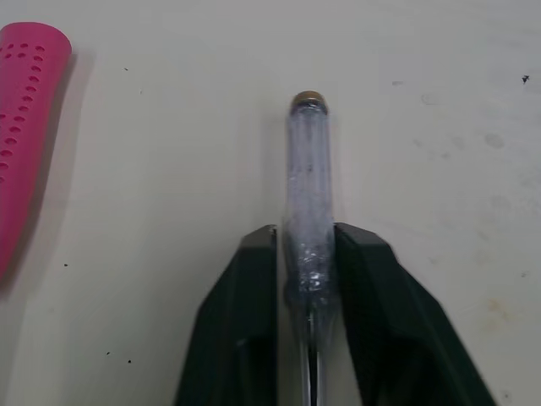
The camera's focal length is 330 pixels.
Taking depth into account, pixel x=72, y=244 and the screwdriver near x=307, y=168 are 7.5 centimeters apart.
The screwdriver near x=307, y=168 sits 10.3 centimeters from the camera.
Pixel x=72, y=244 appears at a camera distance of 9.9 centimeters.
The photo places pixel x=389, y=247 at a depth of 7.7 centimeters.
Going straight from pixel x=282, y=276 to pixel x=31, y=219 covers 8.1 centimeters.
